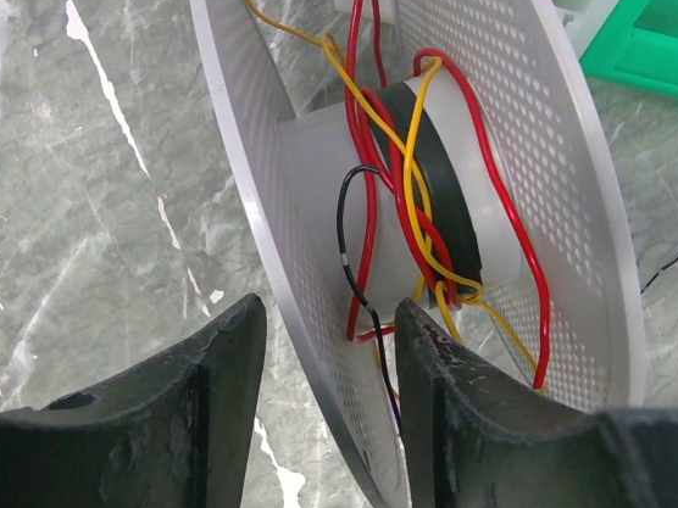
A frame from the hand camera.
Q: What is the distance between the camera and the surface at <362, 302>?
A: Close to 0.157 meters.
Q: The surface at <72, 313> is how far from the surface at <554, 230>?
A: roughly 0.278 meters
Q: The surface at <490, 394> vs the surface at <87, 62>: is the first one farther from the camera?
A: no
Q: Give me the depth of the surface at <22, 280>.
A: 0.305 meters.
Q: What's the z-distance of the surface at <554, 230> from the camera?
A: Looks like 0.127 meters.
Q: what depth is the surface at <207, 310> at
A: Around 0.307 meters.
